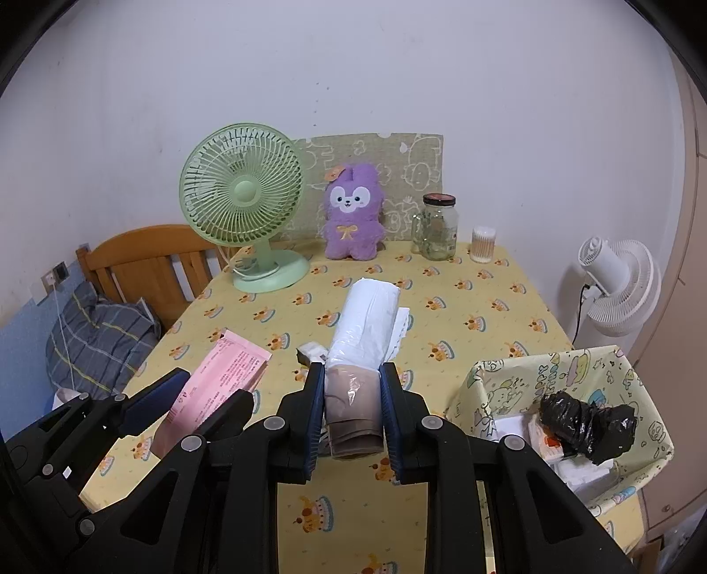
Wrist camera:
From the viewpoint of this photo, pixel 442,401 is 0.29 meters away.
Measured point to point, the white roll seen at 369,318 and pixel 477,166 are 0.62 meters apart.
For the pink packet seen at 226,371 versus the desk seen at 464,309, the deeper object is the desk.
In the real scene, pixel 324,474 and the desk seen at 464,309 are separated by 0.33 meters, point to point.
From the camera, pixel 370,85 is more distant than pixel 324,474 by 0.25 meters.
